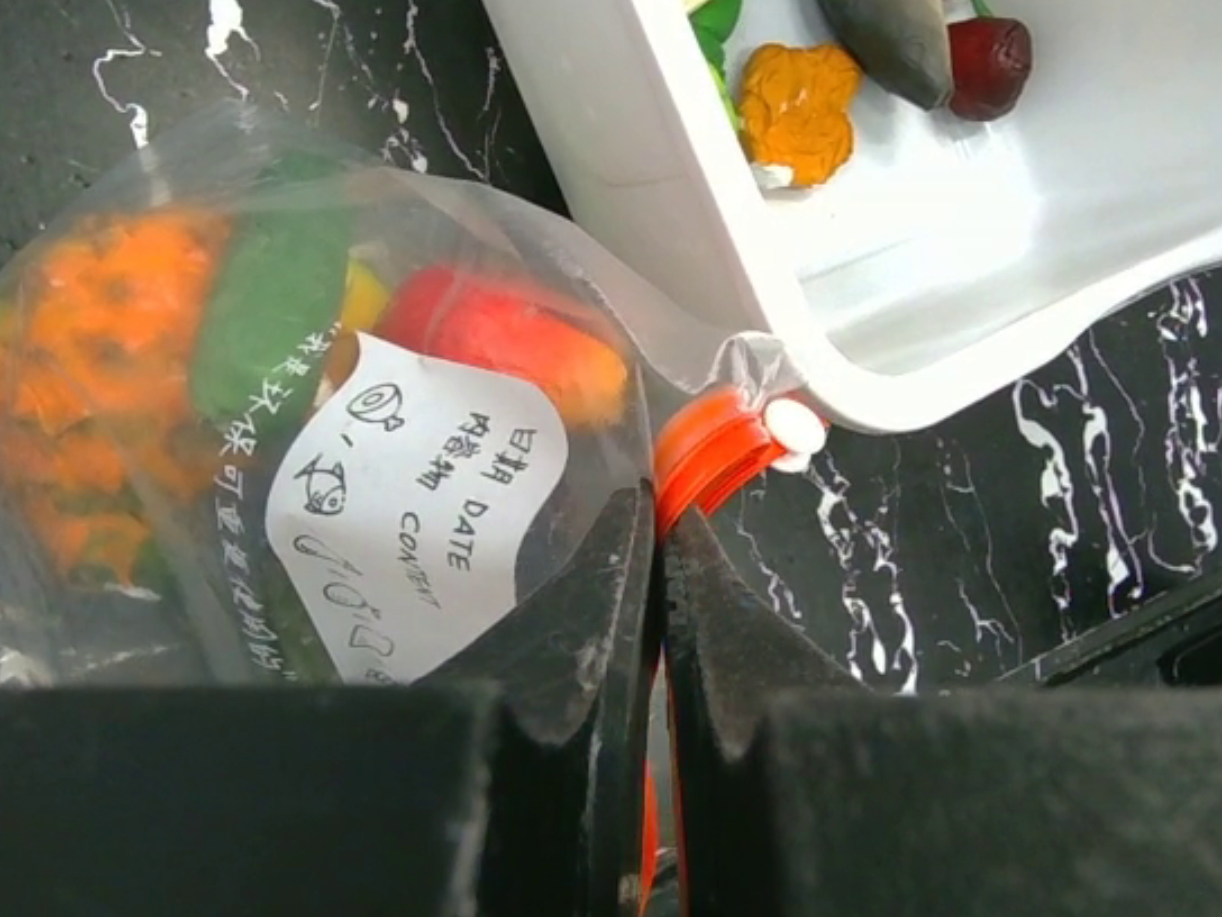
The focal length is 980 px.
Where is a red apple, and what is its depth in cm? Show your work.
Location: (987, 39)
Endpoints: (990, 16), (990, 120)
Size in the image = 120 - 16 = 104 px
True size ≈ 4.9 cm
Distance = focal length * true size / size in the image = 980 * 4.9 / 104 = 46.2 cm
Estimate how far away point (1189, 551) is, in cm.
54.1
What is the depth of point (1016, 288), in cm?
40.0
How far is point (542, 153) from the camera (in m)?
0.40
